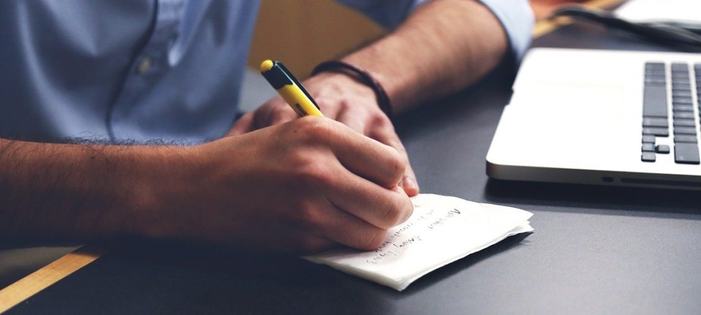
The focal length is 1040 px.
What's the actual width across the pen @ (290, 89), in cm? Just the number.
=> 1.2
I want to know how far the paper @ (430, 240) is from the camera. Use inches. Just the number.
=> 20.9
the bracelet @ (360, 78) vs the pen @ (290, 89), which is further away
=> bracelet
